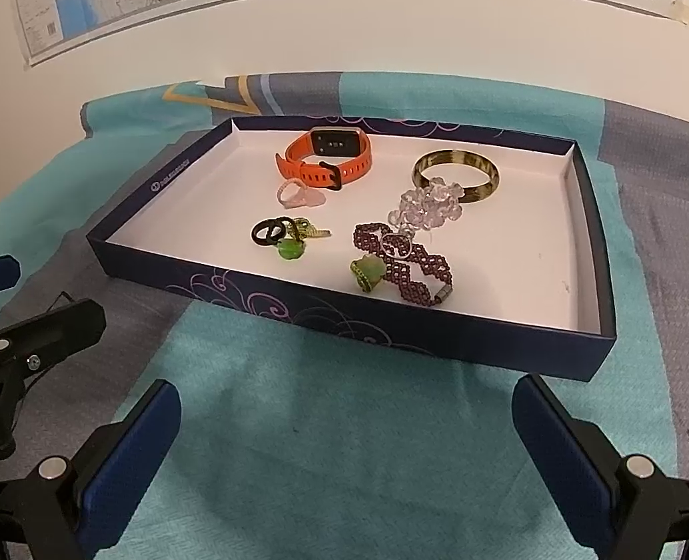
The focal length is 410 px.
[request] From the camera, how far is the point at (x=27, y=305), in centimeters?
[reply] 23.9 cm.
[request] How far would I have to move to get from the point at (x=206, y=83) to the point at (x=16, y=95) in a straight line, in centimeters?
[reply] 55.1 cm.
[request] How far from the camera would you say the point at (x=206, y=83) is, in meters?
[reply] 0.426 m.
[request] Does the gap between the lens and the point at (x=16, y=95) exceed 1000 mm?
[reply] No.
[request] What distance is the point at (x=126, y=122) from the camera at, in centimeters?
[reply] 48.5 cm.
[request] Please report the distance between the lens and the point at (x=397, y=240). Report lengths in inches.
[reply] 9.2 in.
